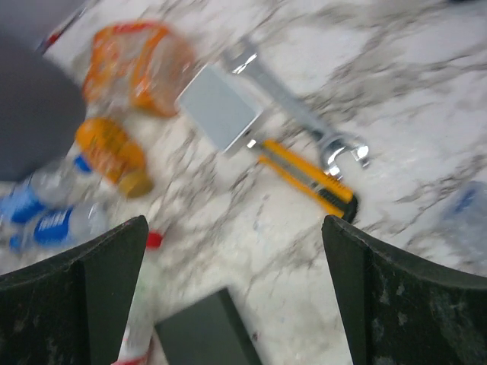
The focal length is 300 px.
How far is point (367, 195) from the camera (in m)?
0.300
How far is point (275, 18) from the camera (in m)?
0.360
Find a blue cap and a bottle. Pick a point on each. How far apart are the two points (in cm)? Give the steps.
Blue cap: pixel (80, 163), depth: about 41.1 cm
Bottle: pixel (109, 151), depth: about 37.0 cm
Offset across the image: about 6.1 cm
Depth offset = 41.1 - 37.0 = 4.1 cm
Straight-line distance = sqrt(offset across the image^2 + depth offset^2) = sqrt(6.1^2 + 4.1^2) = 7.3 cm
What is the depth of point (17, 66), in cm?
37.5
